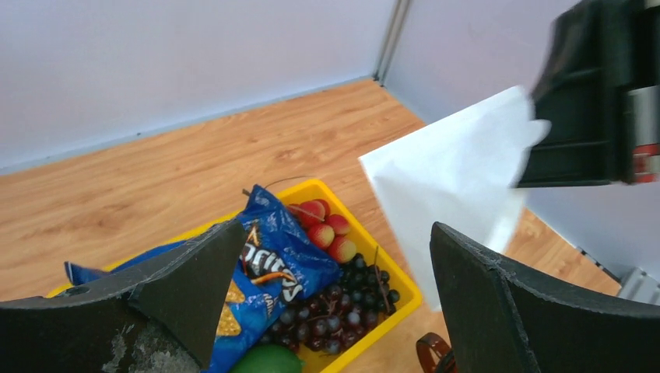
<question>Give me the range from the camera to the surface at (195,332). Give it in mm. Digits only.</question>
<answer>105</answer>
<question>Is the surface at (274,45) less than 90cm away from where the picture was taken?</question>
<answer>yes</answer>
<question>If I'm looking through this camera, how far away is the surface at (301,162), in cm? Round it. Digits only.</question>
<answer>65</answer>
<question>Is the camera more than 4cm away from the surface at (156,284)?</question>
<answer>yes</answer>
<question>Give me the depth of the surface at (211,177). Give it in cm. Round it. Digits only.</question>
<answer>58</answer>
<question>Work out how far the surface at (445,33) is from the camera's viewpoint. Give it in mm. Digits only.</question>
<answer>767</answer>
